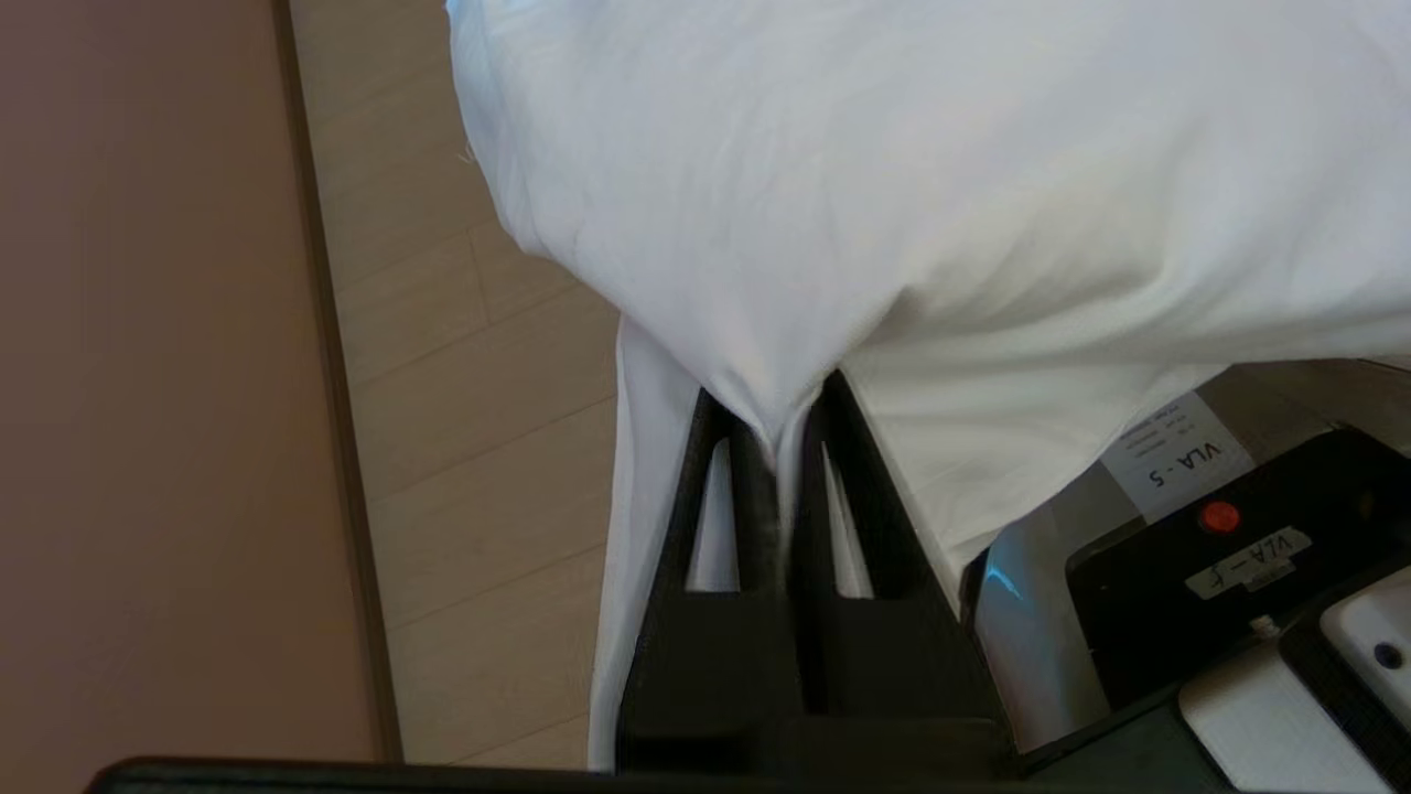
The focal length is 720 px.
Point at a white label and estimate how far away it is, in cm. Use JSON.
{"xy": [1173, 457], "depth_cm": 64.5}
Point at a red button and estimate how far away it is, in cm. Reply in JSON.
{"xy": [1218, 516], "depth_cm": 61.6}
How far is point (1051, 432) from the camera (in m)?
0.15
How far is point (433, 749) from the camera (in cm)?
95.4
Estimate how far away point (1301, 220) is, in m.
0.15
